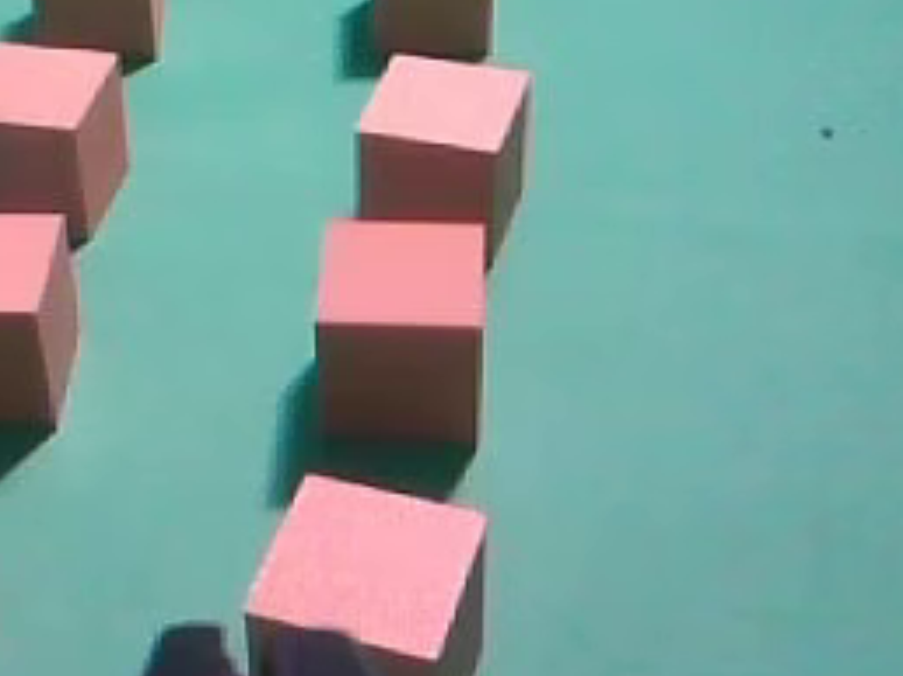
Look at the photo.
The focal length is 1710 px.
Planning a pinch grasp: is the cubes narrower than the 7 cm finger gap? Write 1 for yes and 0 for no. 1
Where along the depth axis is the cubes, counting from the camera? Close to 29.8 cm.
